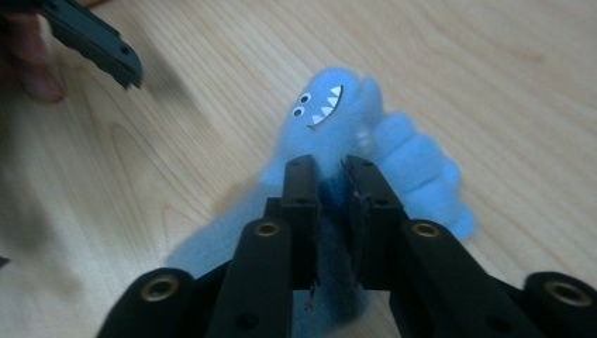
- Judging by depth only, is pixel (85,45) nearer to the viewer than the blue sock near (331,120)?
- no
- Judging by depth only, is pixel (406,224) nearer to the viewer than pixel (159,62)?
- yes
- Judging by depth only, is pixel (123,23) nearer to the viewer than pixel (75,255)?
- no
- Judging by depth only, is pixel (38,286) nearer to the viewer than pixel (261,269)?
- no
